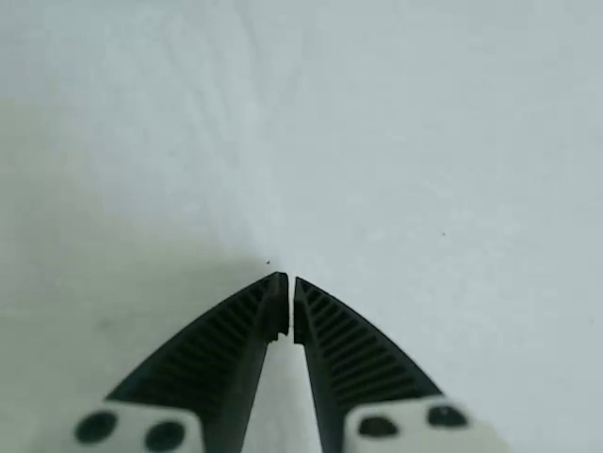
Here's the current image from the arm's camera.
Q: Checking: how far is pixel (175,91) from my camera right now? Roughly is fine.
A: About 13 centimeters
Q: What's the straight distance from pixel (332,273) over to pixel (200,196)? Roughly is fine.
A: About 5 centimeters
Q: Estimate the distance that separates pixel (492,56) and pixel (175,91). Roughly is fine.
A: About 10 centimeters
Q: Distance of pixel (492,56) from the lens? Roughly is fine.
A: About 14 centimeters
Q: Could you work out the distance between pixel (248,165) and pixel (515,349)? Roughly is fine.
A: About 11 centimeters
